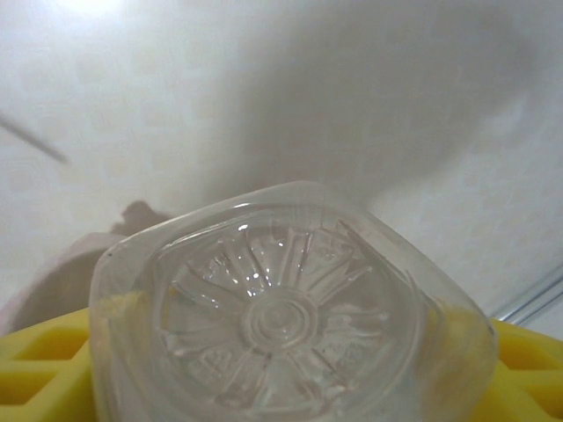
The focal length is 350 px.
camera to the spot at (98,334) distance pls 2.7 inches.
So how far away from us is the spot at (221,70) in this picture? 12.6 inches.
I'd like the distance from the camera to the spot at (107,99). 12.4 inches.
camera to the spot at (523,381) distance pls 2.3 inches.
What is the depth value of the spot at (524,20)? 13.4 inches.
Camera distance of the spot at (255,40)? 12.2 inches.
